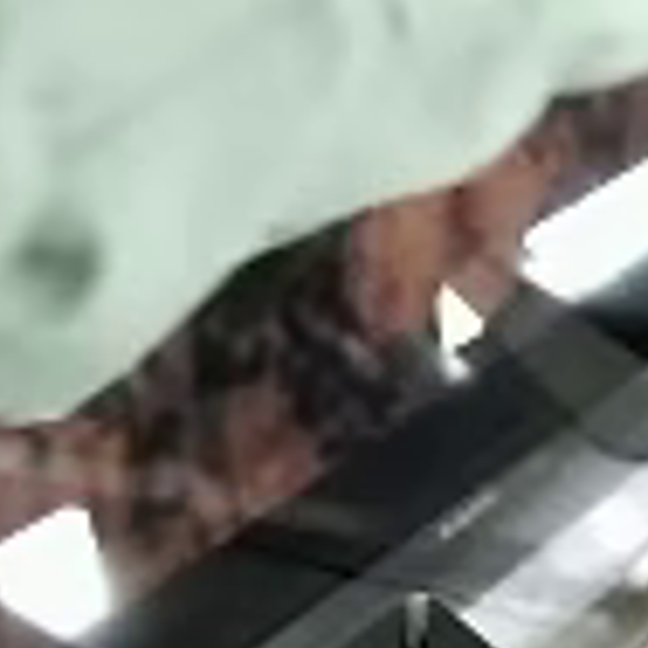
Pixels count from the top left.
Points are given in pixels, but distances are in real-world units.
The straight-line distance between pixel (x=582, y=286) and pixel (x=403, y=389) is 8.6 centimetres.
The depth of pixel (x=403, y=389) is 49.5 centimetres.
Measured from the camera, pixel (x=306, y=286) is 44.8 centimetres away.
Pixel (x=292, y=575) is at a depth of 48.6 centimetres.
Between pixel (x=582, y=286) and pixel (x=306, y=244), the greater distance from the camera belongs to pixel (x=582, y=286).
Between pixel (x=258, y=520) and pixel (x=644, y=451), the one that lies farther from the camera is pixel (x=644, y=451).
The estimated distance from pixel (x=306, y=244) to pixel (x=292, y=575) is 10.4 centimetres.
